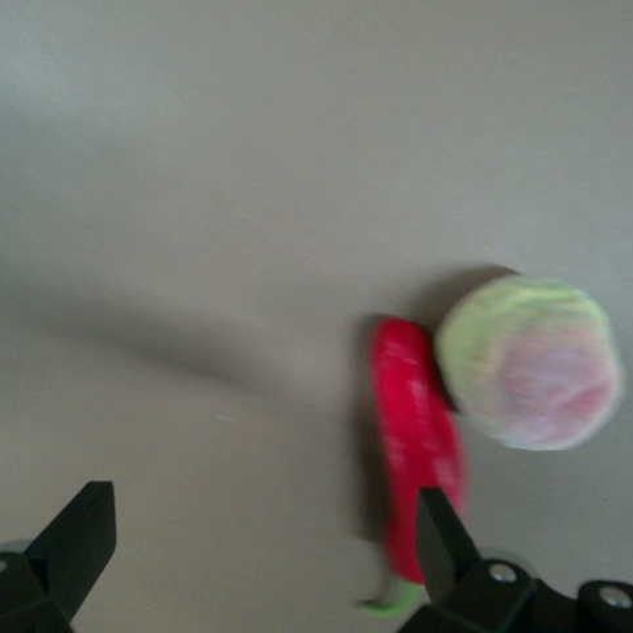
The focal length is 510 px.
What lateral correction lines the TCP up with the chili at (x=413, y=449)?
About 6.6 centimetres right, I think.
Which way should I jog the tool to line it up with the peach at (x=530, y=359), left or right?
That's right.
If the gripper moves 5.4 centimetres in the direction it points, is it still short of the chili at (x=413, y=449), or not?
Yep.
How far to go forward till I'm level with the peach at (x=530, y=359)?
Estimated 4.3 centimetres.
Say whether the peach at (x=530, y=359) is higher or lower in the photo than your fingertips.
In the photo, the peach at (x=530, y=359) appears higher than the fingertips.
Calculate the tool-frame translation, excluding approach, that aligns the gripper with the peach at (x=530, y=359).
You'd move 10.3 centimetres right and 4.4 centimetres up.
